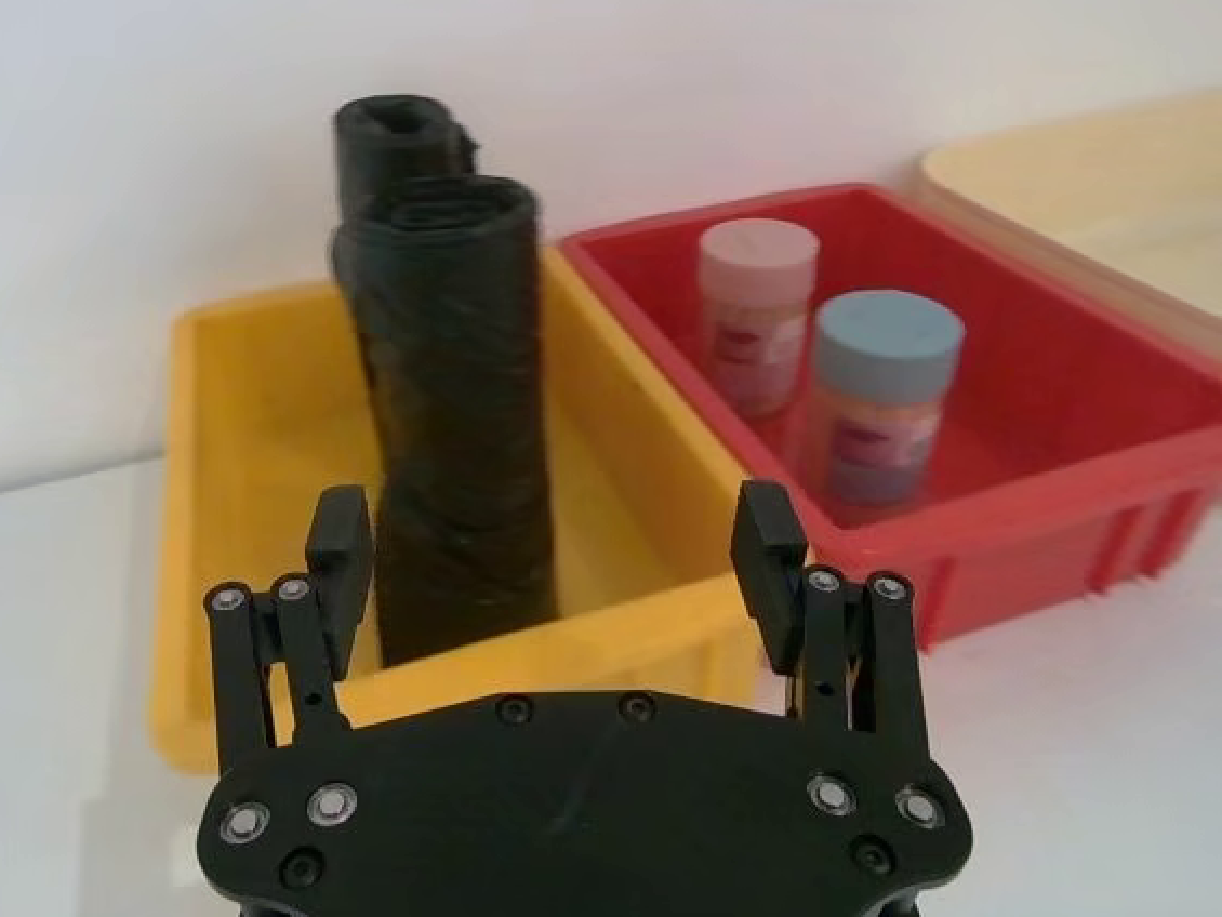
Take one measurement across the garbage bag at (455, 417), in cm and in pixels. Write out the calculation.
Physical size ≈ 4.7 cm
Edge pixels: (378, 421), (542, 414)
Apparent size = √((542 - 378)² + (421 - 414)²) = 164 px
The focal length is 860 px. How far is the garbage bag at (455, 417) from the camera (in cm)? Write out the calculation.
Depth = focal length × physical size / apparent size = 860 × 4.7 / 164 = 24.6 cm
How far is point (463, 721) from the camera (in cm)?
11.5
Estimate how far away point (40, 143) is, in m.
0.342
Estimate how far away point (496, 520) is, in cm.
25.5
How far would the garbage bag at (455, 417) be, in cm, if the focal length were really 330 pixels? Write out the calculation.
Depth = focal length × physical size / apparent size = 330 × 4.7 / 164 = 9.5 cm
